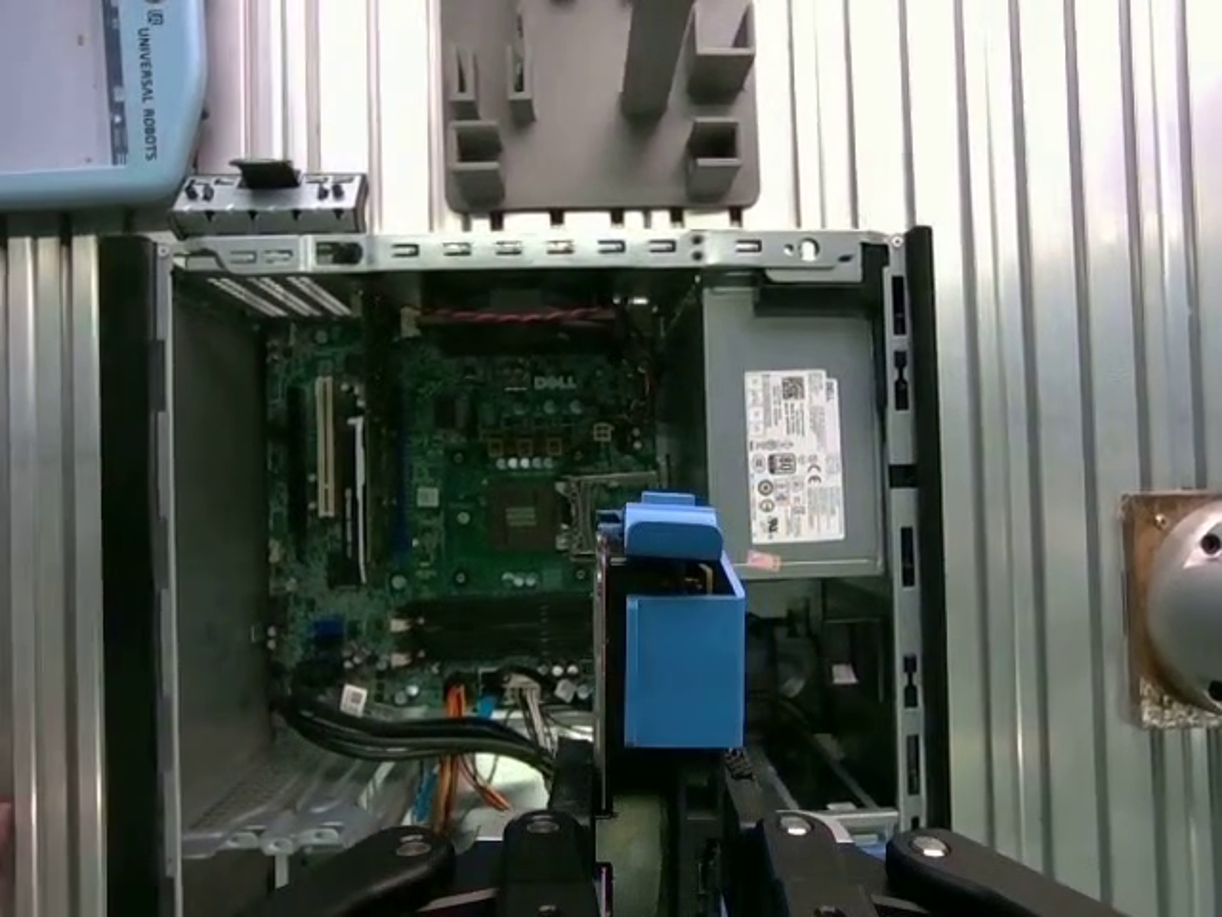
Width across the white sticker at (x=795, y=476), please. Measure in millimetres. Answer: 42 millimetres
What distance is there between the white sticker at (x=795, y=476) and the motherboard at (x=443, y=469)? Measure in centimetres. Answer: 22.9 centimetres
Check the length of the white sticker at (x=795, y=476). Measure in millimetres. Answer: 77 millimetres
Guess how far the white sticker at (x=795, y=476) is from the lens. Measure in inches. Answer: 13.4 inches
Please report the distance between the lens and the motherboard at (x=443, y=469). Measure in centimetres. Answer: 47.3 centimetres
